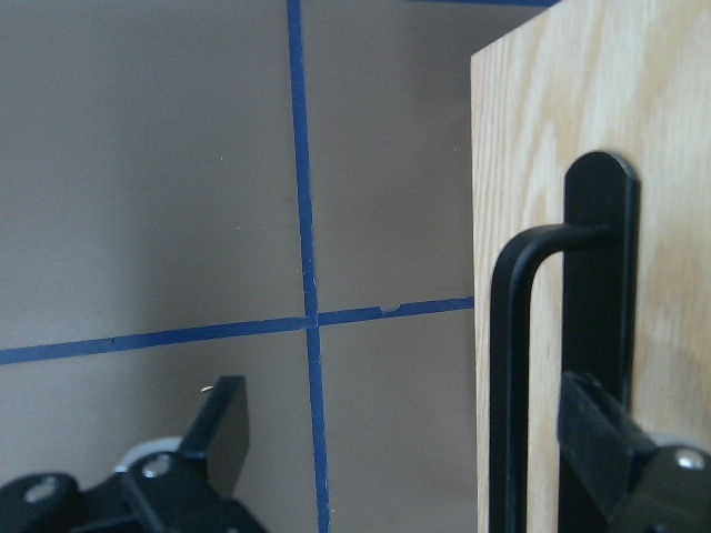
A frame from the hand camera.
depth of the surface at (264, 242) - 375 millimeters
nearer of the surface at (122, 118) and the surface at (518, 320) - The surface at (518, 320)
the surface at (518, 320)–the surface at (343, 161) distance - 258 millimeters
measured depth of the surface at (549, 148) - 221 millimeters
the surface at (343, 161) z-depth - 383 millimeters
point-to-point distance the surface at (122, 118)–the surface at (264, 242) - 124 millimeters
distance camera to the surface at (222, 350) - 377 millimeters
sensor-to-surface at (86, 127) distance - 339 millimeters
